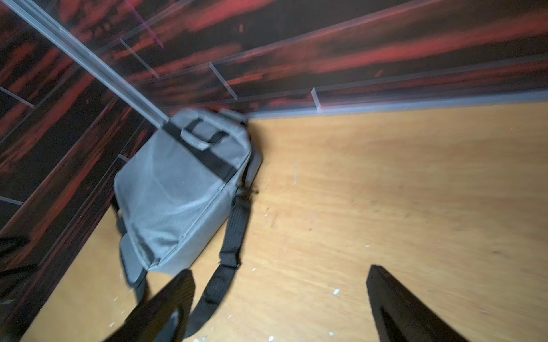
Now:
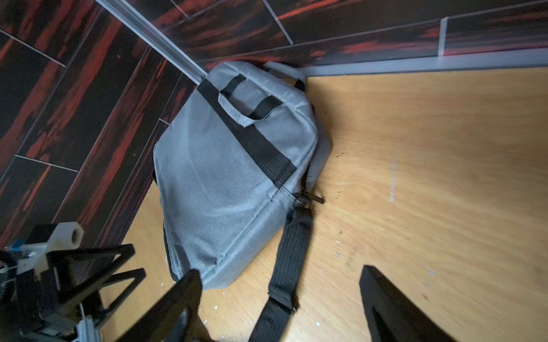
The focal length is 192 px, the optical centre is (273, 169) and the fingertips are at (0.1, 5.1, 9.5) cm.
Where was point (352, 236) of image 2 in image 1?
[274, 208]
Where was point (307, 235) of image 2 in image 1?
[246, 215]
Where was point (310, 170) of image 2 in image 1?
[248, 172]
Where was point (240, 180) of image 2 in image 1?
[198, 184]
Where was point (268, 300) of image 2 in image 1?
[218, 266]
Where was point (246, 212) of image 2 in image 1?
[203, 204]
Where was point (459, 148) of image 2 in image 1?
[324, 151]
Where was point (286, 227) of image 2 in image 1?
[232, 209]
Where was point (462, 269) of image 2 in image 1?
[325, 209]
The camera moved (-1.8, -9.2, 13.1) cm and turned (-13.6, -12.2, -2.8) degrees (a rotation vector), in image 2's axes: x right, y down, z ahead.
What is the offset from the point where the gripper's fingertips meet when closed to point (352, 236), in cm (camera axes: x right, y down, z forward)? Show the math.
Same point in image 1: (274, 208)
Lens distortion: small
With the camera's turn undone = (274, 208) rotated by (13.6, 12.2, 2.8) degrees = (314, 163)
Disparity in y = 163 - 236 = -73 px
Pixels from centre = 163 - 169 = -6 px
Depth = (focal length * move down - pixels from centre * move ahead) / disparity = (192 * (-9.2) - (-6) * 13.1) / (-73) = (-1766.4 - (-78.6)) / (-73) = -1687.8 / (-73) = 23.1 cm
Right of the camera ~ 9.5 cm
Down from the camera ~ 7.5 cm
Offset = (right, down, depth) - fingertips = (9.5, 7.5, 23.1) - (0.1, 5.1, 9.5) = (9.4, 2.4, 13.6) cm
Would the fingertips close on that exact spot? no
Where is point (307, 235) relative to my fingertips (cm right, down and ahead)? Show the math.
Same point in image 1: (246, 215)
Lens distortion: small
With the camera's turn undone = (246, 215) rotated by (13.6, 12.2, 2.8) degrees = (286, 168)
Disparity in y = 168 - 235 = -67 px
Pixels from centre = 168 - 169 = -1 px
Depth = (focal length * move down - pixels from centre * move ahead) / disparity = (192 * (-9.2) - (-1) * 13.1) / (-67) = (-1766.4 - (-13.1)) / (-67) = -1753.3 / (-67) = 26.2 cm
Right of the camera ~ 4.6 cm
Down from the camera ~ 8.4 cm
Offset = (right, down, depth) - fingertips = (4.6, 8.4, 26.2) - (0.1, 5.1, 9.5) = (4.5, 3.3, 16.7) cm
Would the fingertips close on that exact spot? no
